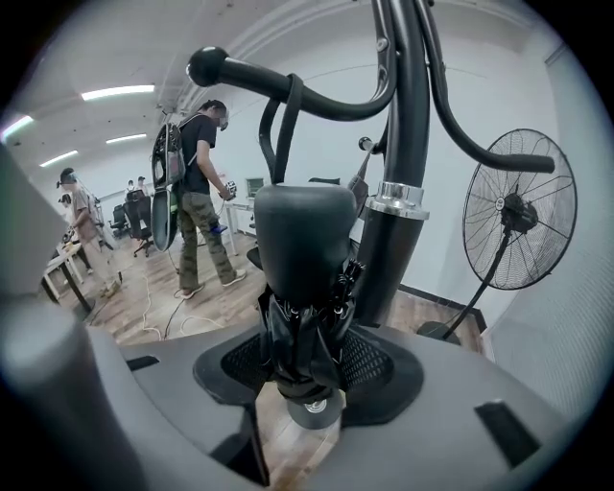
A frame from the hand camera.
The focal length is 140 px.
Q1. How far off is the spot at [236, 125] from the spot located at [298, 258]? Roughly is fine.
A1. 112 in.

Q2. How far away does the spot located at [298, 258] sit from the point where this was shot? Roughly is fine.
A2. 3 in.

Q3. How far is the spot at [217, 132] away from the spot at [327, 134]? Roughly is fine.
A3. 95 in.

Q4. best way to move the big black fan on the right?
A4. Switch it off, then hold its pole

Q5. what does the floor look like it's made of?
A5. It looks like wood or wood-effect planks.

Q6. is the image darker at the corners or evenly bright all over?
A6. The corners go black around a round fisheye view, while the middle is bright.

